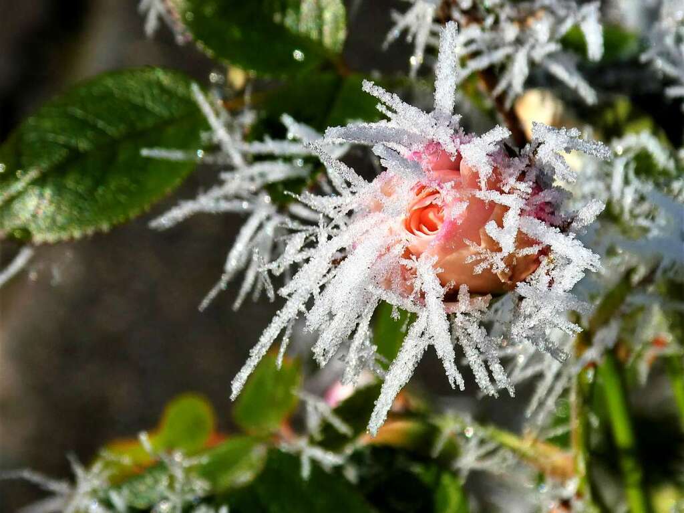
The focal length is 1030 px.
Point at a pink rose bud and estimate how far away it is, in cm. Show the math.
Pixel: (460, 224)
Opposite edges: (411, 155), (509, 289)
Size in the image = √((509 − 411)² + (289 − 155)²) = 166 px
Actual size ≈ 3.0 cm
Depth = focal length × actual size ÷ size in the image = 1030 × 3.0 ÷ 166 = 18.6 cm
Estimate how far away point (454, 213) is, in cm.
18.3
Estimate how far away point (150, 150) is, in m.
0.27
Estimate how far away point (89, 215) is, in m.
0.28
